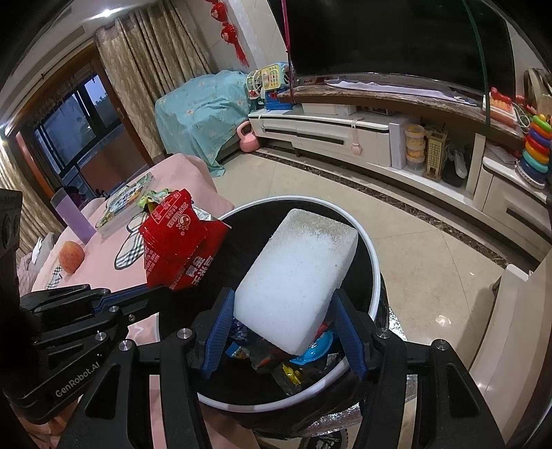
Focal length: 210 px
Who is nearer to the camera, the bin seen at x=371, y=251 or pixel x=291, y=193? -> the bin seen at x=371, y=251
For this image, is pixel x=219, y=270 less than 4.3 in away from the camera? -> no
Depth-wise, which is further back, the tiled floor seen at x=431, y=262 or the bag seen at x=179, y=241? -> the tiled floor
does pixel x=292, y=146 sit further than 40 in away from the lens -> yes
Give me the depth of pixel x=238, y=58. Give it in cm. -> 134.9 cm
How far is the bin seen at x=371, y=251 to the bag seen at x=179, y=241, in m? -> 0.130 m
